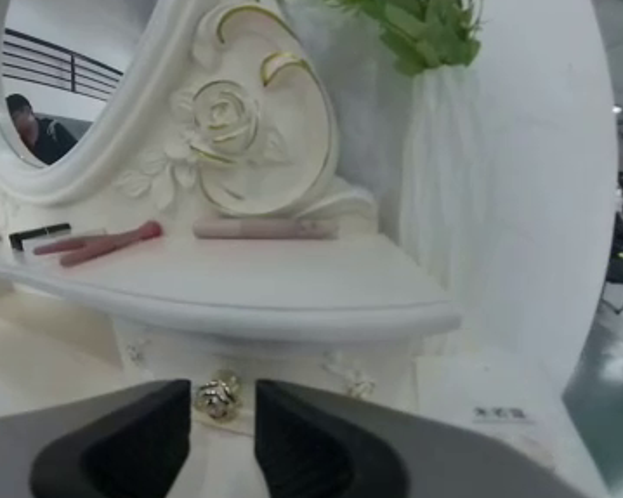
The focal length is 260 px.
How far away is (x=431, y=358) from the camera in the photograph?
0.202m

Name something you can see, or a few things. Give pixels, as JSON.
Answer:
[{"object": "small shiny knob", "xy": [219, 396]}]

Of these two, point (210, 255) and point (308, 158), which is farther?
point (308, 158)

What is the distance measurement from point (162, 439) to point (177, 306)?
1.99 inches

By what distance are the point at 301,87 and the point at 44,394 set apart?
0.305 m

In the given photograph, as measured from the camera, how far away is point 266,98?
7.54 inches

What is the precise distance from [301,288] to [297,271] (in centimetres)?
3.0

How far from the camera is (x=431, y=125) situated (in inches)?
6.76

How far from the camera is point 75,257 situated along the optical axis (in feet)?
0.437

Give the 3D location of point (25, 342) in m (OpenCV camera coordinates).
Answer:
(-0.279, 0.101, 0.152)

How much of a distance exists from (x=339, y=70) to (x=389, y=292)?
0.579 ft

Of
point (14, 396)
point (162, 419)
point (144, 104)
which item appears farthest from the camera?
point (144, 104)

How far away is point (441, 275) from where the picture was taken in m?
0.188

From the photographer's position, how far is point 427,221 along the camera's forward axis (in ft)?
0.610

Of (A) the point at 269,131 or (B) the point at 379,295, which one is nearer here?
(B) the point at 379,295

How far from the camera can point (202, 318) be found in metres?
0.091

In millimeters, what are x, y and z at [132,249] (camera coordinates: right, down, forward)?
(-141, 0, 176)

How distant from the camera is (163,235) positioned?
22.8 cm
